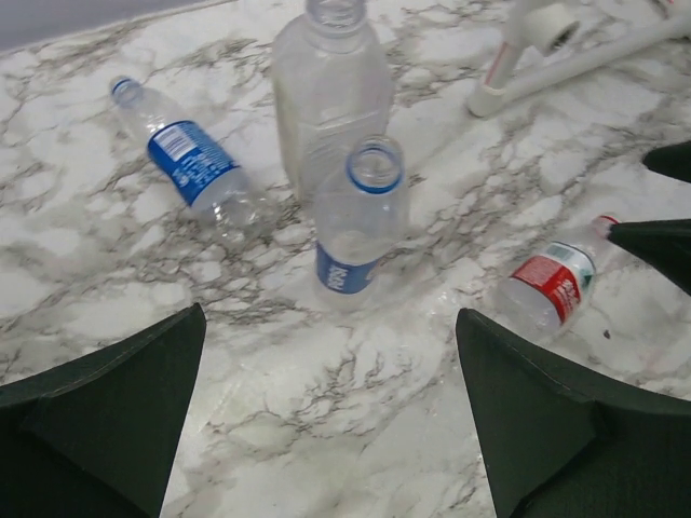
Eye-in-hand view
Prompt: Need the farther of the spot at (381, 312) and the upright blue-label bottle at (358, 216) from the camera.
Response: spot at (381, 312)

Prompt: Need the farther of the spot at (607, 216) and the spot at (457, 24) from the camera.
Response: spot at (457, 24)

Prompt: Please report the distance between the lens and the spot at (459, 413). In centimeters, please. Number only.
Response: 40.5

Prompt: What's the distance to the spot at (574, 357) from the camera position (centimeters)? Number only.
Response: 43.4

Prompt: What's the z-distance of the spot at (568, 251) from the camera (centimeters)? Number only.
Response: 41.5

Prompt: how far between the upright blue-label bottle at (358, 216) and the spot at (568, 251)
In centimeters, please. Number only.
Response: 27.2

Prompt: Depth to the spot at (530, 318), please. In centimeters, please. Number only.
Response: 42.4

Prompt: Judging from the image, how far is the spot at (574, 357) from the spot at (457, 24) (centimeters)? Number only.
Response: 45.4

